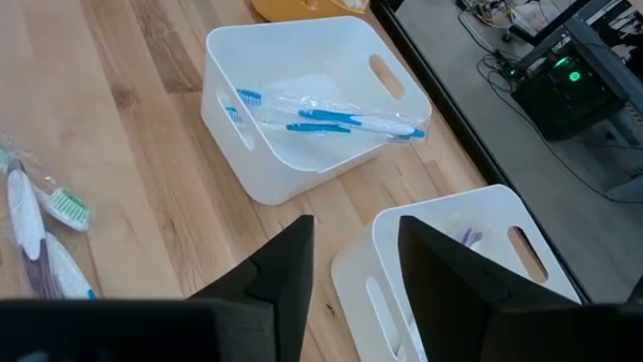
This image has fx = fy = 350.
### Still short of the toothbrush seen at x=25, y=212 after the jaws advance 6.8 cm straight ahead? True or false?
true

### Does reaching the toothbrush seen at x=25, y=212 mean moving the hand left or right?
left

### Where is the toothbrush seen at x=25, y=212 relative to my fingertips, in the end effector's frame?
left by 20.0 cm / down by 4.6 cm / forward by 9.8 cm

